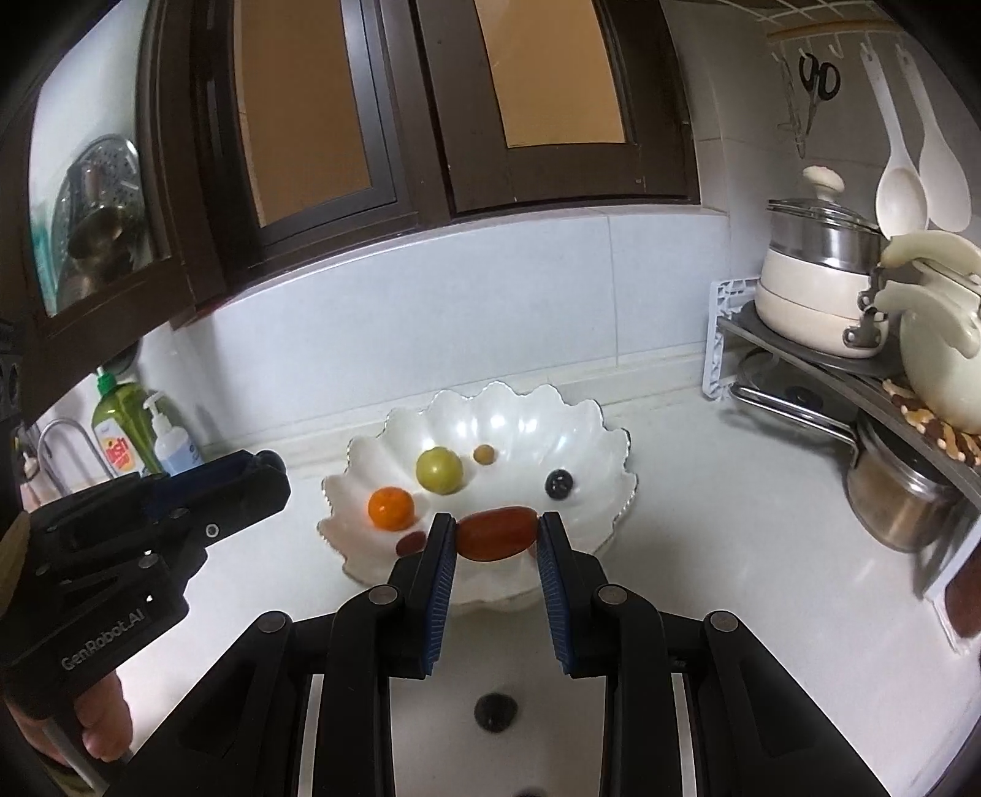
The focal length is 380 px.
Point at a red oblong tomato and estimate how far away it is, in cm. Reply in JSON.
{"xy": [498, 533], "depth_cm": 11.6}
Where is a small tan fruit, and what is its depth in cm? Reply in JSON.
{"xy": [482, 454], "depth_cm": 41.2}
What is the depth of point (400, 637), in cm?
6.9
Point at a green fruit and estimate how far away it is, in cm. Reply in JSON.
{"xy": [439, 469], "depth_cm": 36.6}
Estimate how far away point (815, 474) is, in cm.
30.8
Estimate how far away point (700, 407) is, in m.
0.451
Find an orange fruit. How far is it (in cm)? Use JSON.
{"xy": [390, 507], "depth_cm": 33.6}
